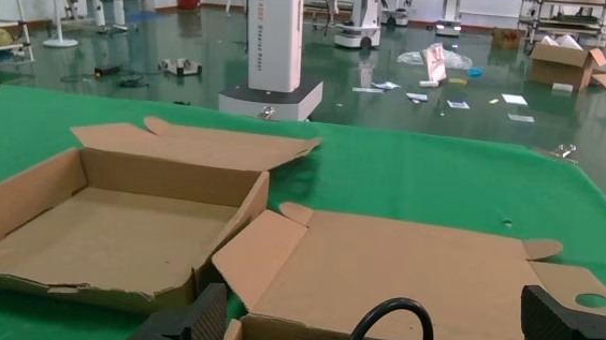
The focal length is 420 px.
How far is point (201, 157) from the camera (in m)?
0.56
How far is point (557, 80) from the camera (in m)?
4.47
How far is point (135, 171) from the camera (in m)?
0.52
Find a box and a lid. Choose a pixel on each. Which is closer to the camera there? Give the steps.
Box: pixel (114, 224), depth ~ 45.8 cm
Lid: pixel (204, 147), depth ~ 63.2 cm
Compare the depths: 45.8 < 63.2
Closer to the camera: box
